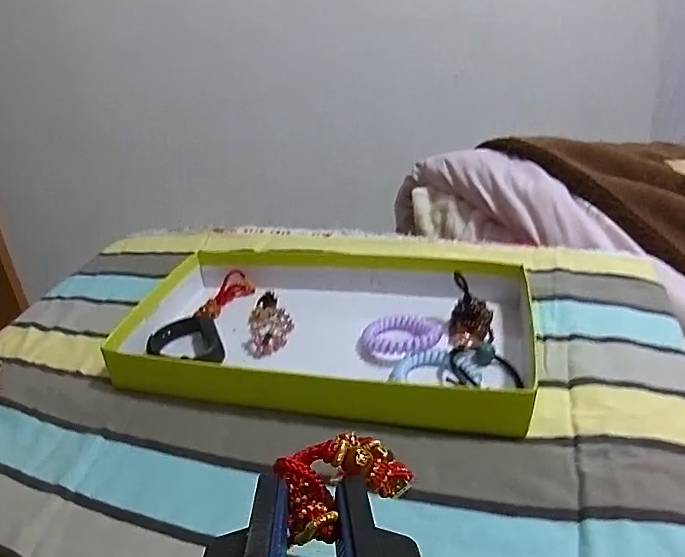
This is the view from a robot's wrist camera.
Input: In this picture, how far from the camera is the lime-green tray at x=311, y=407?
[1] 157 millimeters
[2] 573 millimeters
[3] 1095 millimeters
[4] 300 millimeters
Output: [4] 300 millimeters
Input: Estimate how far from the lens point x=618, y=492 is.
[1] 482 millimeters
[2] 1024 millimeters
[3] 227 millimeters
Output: [3] 227 millimeters
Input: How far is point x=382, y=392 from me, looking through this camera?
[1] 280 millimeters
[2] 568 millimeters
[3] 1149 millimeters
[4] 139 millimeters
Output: [1] 280 millimeters
